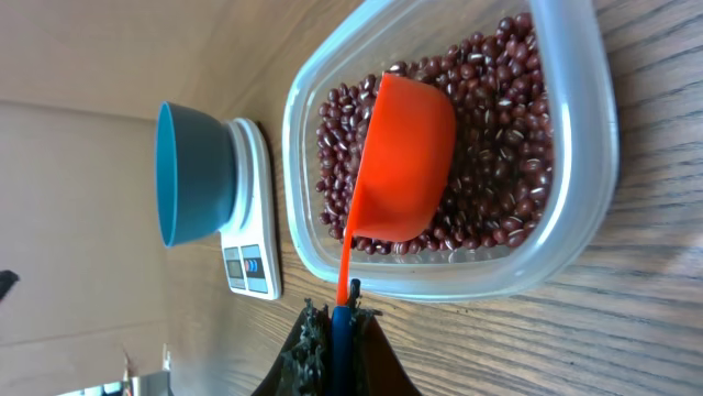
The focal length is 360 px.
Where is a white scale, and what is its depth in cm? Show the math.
Pixel: (247, 232)
Opposite edges: (238, 118), (253, 296)
Size in the image = √((253 − 238)² + (296 − 118)²) = 179 px
Physical size ≈ 21.5 cm
Depth = focal length × physical size ÷ size in the image = 360 × 21.5 ÷ 179 = 43.2 cm
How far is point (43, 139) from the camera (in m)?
0.92
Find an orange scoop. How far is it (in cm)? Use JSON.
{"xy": [409, 144], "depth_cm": 12.0}
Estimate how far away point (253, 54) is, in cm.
46.7
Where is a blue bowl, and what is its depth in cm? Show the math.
Pixel: (193, 141)
Opposite edges: (194, 110), (194, 239)
Size in the image = 239 − 110 = 129 px
Physical size ≈ 13.9 cm
Depth = focal length × physical size ÷ size in the image = 360 × 13.9 ÷ 129 = 38.8 cm
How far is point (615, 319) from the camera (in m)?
0.14
